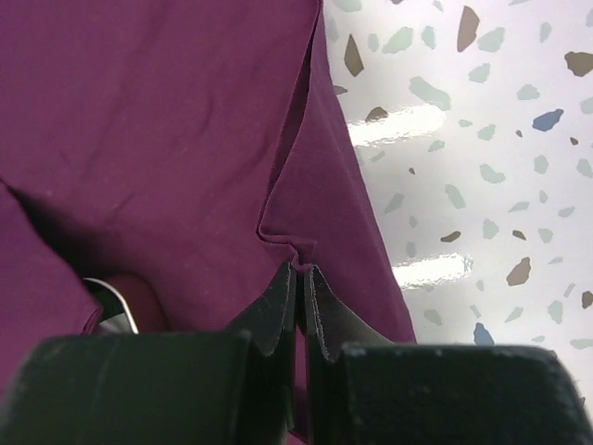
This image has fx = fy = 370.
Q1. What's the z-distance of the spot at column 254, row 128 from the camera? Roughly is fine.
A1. 10 inches

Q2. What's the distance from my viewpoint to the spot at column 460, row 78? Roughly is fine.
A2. 9 inches

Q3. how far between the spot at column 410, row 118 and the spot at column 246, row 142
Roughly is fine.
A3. 4 inches

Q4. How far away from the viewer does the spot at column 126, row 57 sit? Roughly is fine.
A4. 10 inches

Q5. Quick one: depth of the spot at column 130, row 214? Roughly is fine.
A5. 11 inches

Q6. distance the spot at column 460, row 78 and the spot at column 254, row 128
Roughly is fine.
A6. 6 inches

